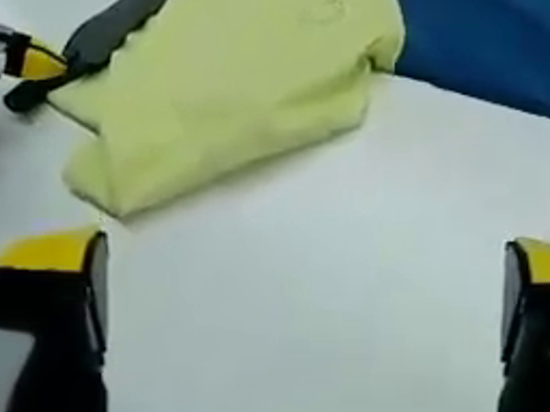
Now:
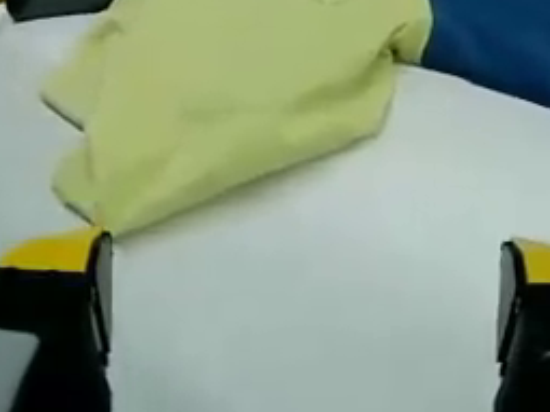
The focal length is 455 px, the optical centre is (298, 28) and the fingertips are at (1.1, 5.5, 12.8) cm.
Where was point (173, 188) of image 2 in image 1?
[174, 174]
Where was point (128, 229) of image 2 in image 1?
[133, 209]
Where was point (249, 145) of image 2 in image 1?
[243, 138]
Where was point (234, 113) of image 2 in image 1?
[230, 112]
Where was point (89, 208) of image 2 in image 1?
[97, 192]
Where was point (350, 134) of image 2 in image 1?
[332, 128]
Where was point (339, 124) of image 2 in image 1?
[323, 119]
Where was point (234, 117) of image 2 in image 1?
[230, 116]
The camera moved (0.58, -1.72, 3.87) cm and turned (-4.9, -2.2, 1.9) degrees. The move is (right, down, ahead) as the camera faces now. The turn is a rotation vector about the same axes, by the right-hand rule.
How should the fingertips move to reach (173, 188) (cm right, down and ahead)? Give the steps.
In image 1: (174, 174)
Lens distortion: large, but it mostly cancels out here
Without the rotation = (174, 174) rotated by (4.9, 2.2, -1.9) degrees = (199, 135)
Shift in y = 135 - 188 = -53 px
Pixels from centre = 135 - 28 = 107 px
Depth = (focal length * move down - pixels from centre * move ahead) / shift = (455 * (-1.72) - 107 * 3.87) / (-53) = (-782.6 - 414.09) / (-53) = -1196.69 / (-53) = 22.6 cm
Right of the camera ~ -6.6 cm
Down from the camera ~ 8.5 cm
Offset = (right, down, depth) - fingertips = (-6.6, 8.5, 22.6) - (1.1, 5.5, 12.8) = (-7.7, 3.0, 9.8) cm
Is that point where the fingertips would close? no
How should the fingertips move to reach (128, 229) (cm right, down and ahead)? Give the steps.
In image 1: (133, 209)
Lens distortion: large, but it mostly cancels out here
Without the rotation = (133, 209) rotated by (4.9, 2.2, -1.9) degrees = (162, 168)
Shift in y = 168 - 229 = -61 px
Pixels from centre = 168 - 28 = 140 px
Depth = (focal length * move down - pixels from centre * move ahead) / shift = (455 * (-1.72) - 140 * 3.87) / (-61) = (-782.6 - 541.8) / (-61) = -1324.4 / (-61) = 21.7 cm
Right of the camera ~ -9.1 cm
Down from the camera ~ 11.0 cm
Offset = (right, down, depth) - fingertips = (-9.1, 11.0, 21.7) - (1.1, 5.5, 12.8) = (-10.2, 5.5, 8.9) cm
Is that point where the fingertips would close? no
